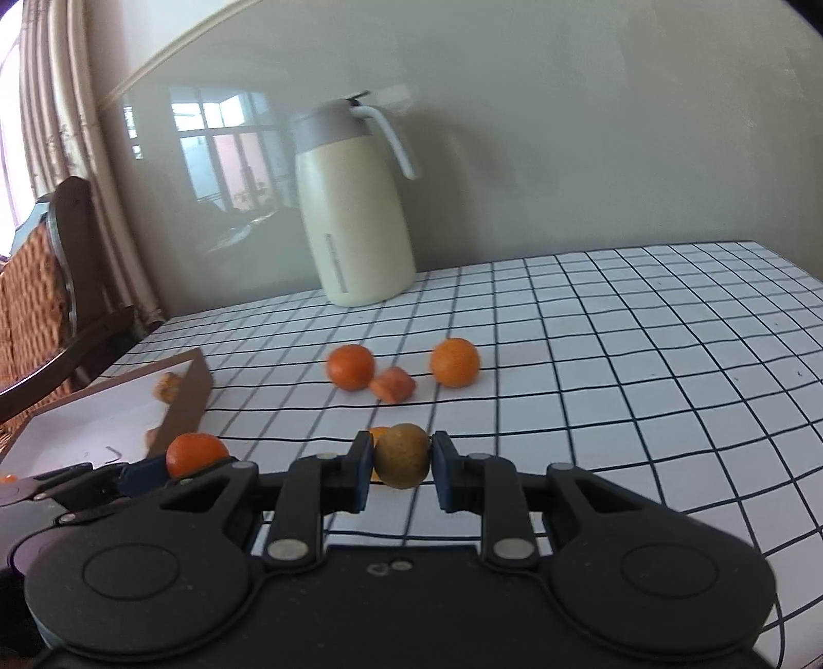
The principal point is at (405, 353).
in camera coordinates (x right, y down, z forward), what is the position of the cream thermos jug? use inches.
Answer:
(-2.5, -7.0, 17.3)
